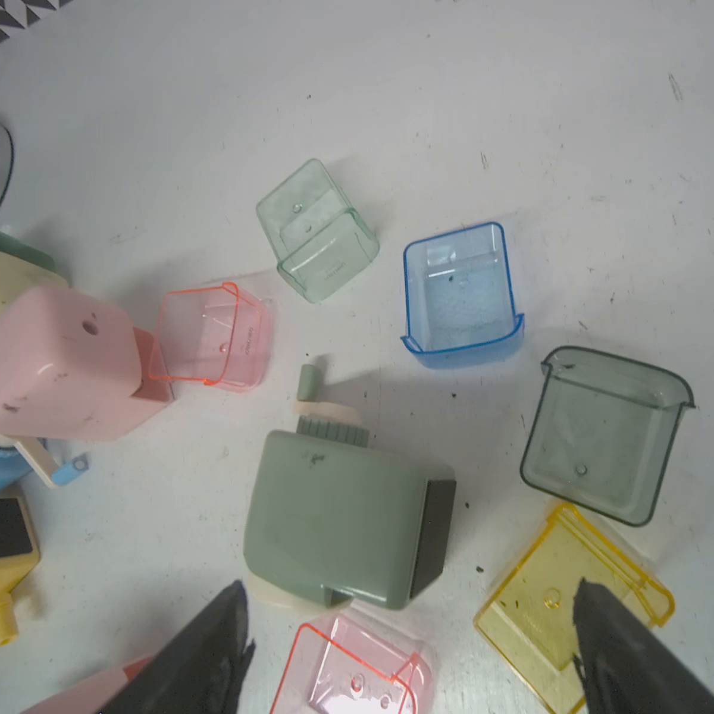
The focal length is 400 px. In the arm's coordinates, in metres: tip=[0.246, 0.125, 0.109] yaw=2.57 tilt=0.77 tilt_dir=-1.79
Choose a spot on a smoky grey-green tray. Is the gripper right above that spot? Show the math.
Smoky grey-green tray: at (601, 431)
Spot straight below the gripper: (462, 538)
Offset right in the image ≈ 0.063 m
Offset up in the image ≈ 0.045 m
Image right, in the arm's axes = (cos(yaw), sin(yaw)) = (cos(2.57), sin(2.57)) = (-0.841, 0.541)
Image up, in the arm's axes = (-sin(yaw), cos(yaw)) = (-0.541, -0.841)
Move = offset right · image right + offset up · image up = 0.063 · (-0.841, 0.541) + 0.045 · (-0.541, -0.841) = (-0.077, -0.004) m
Target = tip + move = (0.246, 0.125) + (-0.077, -0.004) = (0.169, 0.121) m
Distance to move = √((-0.077)² + (-0.004)²) = 0.077 m
Lined up (within 0.02 m)? 0.077 ≥ 0.02, so no
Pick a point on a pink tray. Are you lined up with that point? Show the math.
Pink tray: at (351, 670)
Spot straight below the gripper: (462, 538)
Offset right in the image ≈ -0.054 m
Offset up in the image ≈ -0.058 m
Image right, in the arm's axes = (cos(yaw), sin(yaw)) = (cos(2.57), sin(2.57)) = (-0.841, 0.541)
Image up, in the arm's axes = (-sin(yaw), cos(yaw)) = (-0.541, -0.841)
Move = offset right · image right + offset up · image up = -0.054 · (-0.841, 0.541) + (-0.058) · (-0.541, -0.841) = (0.077, 0.020) m
Target = tip + move = (0.246, 0.125) + (0.077, 0.020) = (0.323, 0.145) m
Distance to move = √(0.077² + 0.020²) = 0.080 m
Lined up (within 0.02 m)? 0.080 ≥ 0.02, so no
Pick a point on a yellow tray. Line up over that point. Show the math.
Yellow tray: at (532, 600)
Spot straight below the gripper: (462, 538)
Offset right in the image ≈ 0.029 m
Offset up in the image ≈ -0.022 m
Image right, in the arm's axes = (cos(yaw), sin(yaw)) = (cos(2.57), sin(2.57)) = (-0.841, 0.541)
Image up, in the arm's axes = (-sin(yaw), cos(yaw)) = (-0.541, -0.841)
Move = offset right · image right + offset up · image up = 0.029 · (-0.841, 0.541) + (-0.022) · (-0.541, -0.841) = (-0.012, 0.034) m
Target = tip + move = (0.246, 0.125) + (-0.012, 0.034) = (0.234, 0.159) m
Distance to move = √((-0.012)² + 0.034²) = 0.036 m
Lined up already (within 0.02 m)? 0.036 ≥ 0.02, so no
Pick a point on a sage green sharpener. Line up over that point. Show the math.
Sage green sharpener: at (335, 518)
Spot straight below the gripper: (462, 538)
Offset right in the image ≈ -0.039 m
Offset up in the image ≈ 0.011 m
Image right, in the arm's axes = (cos(yaw), sin(yaw)) = (cos(2.57), sin(2.57)) = (-0.841, 0.541)
Image up, in the arm's axes = (-sin(yaw), cos(yaw)) = (-0.541, -0.841)
Move = offset right · image right + offset up · image up = -0.039 · (-0.841, 0.541) + 0.011 · (-0.541, -0.841) = (0.027, -0.030) m
Target = tip + move = (0.246, 0.125) + (0.027, -0.030) = (0.273, 0.095) m
Distance to move = √(0.027² + (-0.030)²) = 0.040 m
Lined up already (within 0.02 m)? 0.040 ≥ 0.02, so no
